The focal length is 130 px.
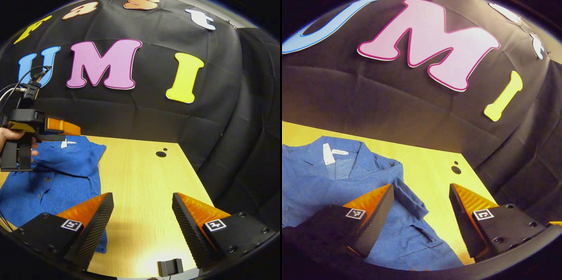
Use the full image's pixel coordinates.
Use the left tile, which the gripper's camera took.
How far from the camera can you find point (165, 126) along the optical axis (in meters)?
0.709

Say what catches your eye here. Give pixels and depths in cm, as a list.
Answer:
- bench [140,182]: 43.5 cm

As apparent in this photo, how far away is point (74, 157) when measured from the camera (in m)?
0.486

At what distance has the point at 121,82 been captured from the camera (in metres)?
0.534

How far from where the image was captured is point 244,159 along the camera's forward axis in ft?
1.903

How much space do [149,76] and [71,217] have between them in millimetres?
627

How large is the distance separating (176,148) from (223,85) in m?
0.542

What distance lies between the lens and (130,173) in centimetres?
47.9

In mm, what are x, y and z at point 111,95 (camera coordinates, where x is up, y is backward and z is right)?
(253, -579, -142)

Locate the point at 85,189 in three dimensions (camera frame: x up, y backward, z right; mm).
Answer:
(-184, -351, -179)

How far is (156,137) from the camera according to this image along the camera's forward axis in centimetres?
75.7

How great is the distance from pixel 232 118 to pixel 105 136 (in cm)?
83.9

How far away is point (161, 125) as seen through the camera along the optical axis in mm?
703

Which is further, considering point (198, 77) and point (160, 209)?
point (198, 77)

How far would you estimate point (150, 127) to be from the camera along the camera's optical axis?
2.324 ft

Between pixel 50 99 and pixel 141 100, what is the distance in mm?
537

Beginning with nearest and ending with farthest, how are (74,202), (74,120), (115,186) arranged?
1. (74,202)
2. (115,186)
3. (74,120)

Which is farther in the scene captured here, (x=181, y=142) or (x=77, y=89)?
(x=181, y=142)
